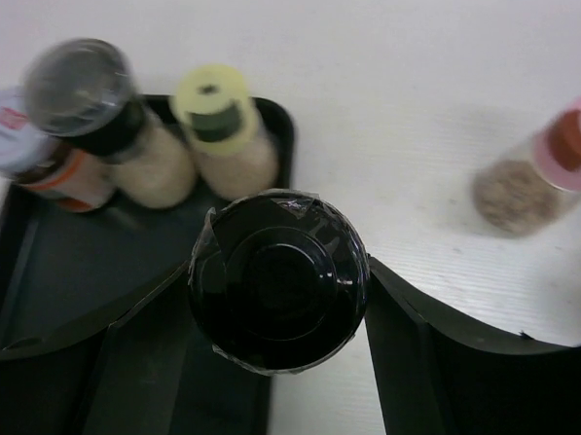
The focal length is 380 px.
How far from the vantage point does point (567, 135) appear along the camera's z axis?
0.674 ft

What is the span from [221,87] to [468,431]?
8.48 inches

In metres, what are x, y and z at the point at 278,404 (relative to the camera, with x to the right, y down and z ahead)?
(-0.008, 0.133, 0.271)

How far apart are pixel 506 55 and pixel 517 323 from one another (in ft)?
0.79

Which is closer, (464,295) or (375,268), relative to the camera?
(375,268)

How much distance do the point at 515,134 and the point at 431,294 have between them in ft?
0.52

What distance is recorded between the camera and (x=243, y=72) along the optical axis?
14.32 inches

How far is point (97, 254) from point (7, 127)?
0.379 ft

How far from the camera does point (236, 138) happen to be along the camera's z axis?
24.2 centimetres

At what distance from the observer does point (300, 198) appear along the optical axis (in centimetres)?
12.3

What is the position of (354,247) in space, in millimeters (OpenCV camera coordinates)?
(20, 9, 120)

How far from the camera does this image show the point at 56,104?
0.673 ft

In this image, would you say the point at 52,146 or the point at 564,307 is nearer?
the point at 52,146

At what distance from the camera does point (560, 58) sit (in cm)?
34.3

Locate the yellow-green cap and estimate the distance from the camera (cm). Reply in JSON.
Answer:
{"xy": [211, 100], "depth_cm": 22.8}

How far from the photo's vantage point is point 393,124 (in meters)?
0.33

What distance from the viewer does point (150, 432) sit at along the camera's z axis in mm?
98

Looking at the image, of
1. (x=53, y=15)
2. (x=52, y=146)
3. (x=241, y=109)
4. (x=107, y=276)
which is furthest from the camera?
(x=53, y=15)

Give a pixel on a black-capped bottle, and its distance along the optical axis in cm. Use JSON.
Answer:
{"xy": [277, 281], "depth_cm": 11.5}
